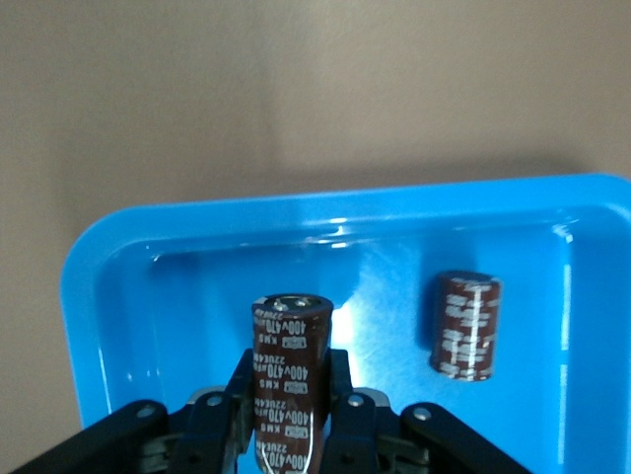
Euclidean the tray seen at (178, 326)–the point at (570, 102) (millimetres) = 221
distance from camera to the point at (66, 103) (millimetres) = 164
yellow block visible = No
